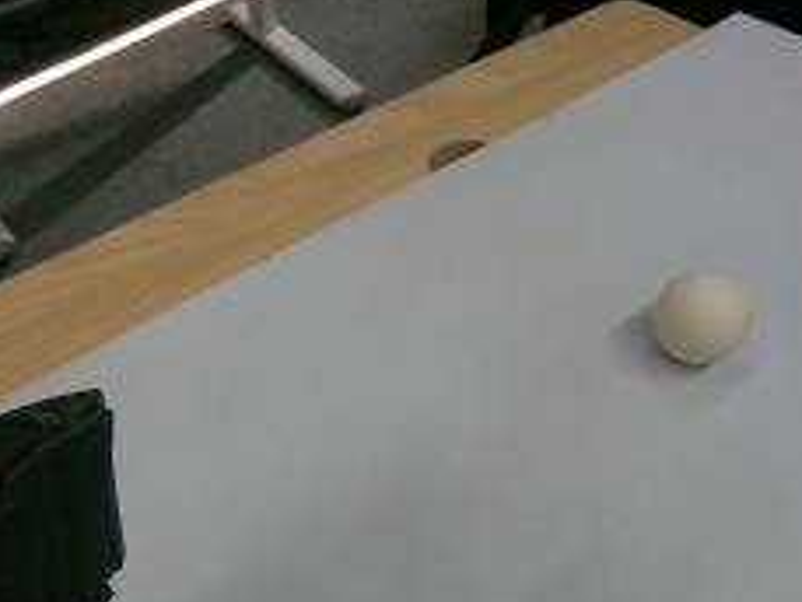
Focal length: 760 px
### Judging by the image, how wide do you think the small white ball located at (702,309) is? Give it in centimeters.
4.0 centimeters.

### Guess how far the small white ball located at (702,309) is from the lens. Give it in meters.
0.313 meters.

